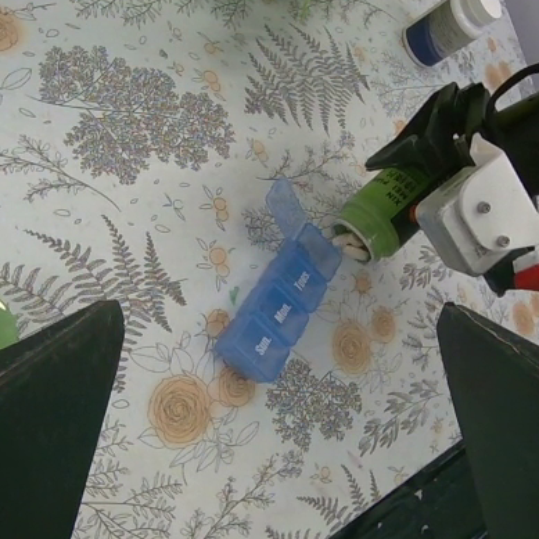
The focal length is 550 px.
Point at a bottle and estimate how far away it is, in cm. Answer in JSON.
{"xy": [457, 22], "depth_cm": 51.5}
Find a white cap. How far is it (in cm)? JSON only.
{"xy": [482, 10], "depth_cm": 50.2}
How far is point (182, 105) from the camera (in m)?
0.365
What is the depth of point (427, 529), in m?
0.412
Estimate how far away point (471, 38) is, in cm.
52.5
